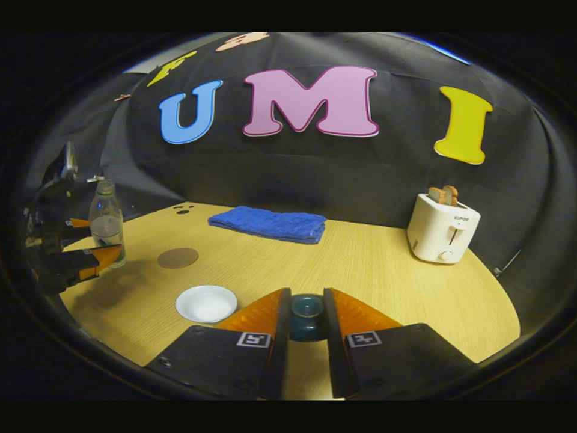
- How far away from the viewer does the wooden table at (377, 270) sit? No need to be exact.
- about 318 millimetres
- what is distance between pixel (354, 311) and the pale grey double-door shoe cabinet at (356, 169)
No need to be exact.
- not in this picture
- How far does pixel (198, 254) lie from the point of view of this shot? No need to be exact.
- about 369 millimetres
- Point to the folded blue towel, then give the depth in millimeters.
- (268, 224), 525 millimetres
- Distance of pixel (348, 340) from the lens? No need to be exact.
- about 59 millimetres
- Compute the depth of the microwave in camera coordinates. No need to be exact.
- no microwave visible
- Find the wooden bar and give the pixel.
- no wooden bar in this image
